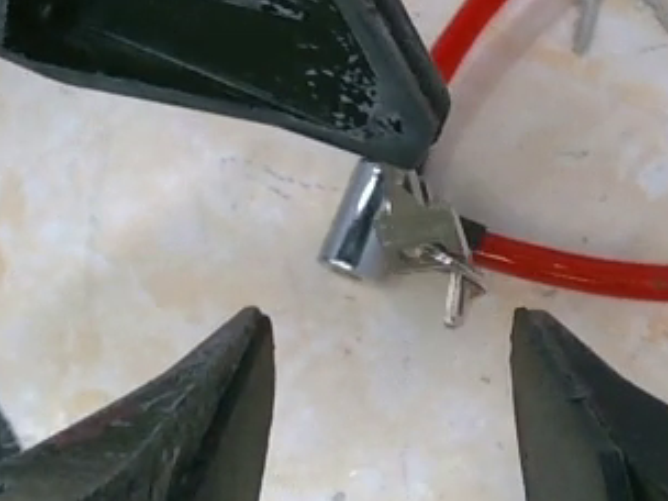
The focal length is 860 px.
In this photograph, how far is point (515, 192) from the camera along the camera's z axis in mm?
315

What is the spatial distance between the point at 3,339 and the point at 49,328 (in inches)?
0.80

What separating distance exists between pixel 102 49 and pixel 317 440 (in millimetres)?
183

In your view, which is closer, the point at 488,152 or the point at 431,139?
the point at 431,139

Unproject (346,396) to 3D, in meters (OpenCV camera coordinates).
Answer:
(0.005, 0.052, 0.310)

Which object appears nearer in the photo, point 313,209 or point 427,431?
point 427,431

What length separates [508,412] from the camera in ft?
0.96

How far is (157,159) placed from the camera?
0.36 meters

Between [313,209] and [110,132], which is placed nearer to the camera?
[313,209]

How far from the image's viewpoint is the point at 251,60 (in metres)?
0.16

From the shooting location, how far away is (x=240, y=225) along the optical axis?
34.2 cm

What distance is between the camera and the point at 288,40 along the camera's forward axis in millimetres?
156

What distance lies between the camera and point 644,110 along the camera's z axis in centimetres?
31.0

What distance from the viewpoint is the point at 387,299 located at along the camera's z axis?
0.32 metres

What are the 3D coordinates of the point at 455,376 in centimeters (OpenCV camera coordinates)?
(4.3, 4.4, 30.1)

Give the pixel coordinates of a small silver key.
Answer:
(449, 273)

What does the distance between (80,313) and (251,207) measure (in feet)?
0.26
